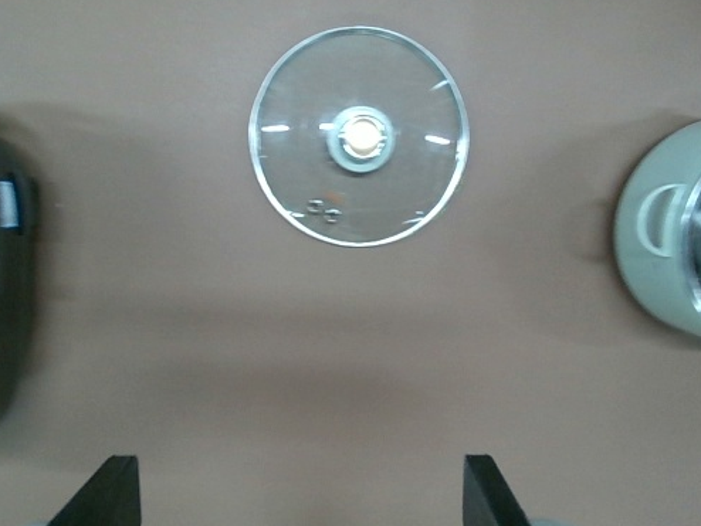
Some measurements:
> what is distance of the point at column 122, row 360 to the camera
25.0 inches
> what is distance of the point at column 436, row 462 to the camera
26.8 inches
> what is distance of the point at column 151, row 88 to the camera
23.3 inches
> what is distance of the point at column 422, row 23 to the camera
23.7 inches
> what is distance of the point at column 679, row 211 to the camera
20.7 inches
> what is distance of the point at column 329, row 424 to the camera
26.1 inches
